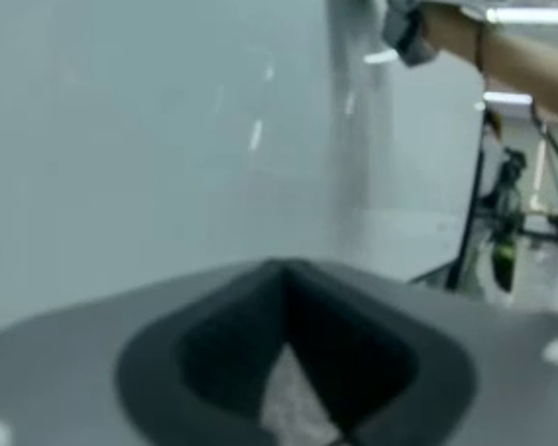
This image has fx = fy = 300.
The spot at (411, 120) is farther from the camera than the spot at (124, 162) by 22.6 centimeters.
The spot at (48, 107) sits 17.2 centimeters from the camera.
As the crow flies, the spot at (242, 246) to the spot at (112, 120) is 17.5 centimeters.
